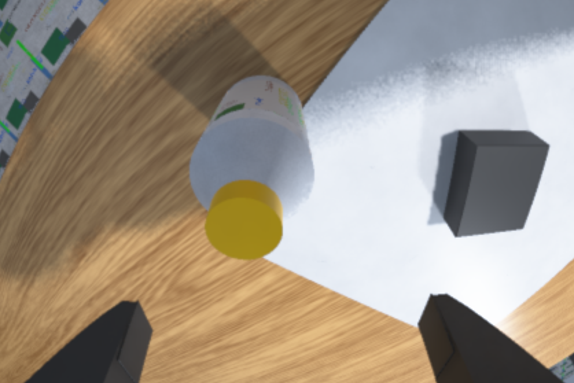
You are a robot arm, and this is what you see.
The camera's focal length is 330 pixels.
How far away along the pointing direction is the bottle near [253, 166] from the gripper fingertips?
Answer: around 5.3cm
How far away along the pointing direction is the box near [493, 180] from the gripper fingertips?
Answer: around 13.6cm
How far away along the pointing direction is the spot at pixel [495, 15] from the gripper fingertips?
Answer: around 16.7cm
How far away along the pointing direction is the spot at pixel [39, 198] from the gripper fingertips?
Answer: around 17.1cm
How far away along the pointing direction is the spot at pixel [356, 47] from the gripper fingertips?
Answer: around 16.8cm
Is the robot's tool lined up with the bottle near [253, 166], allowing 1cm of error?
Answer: no
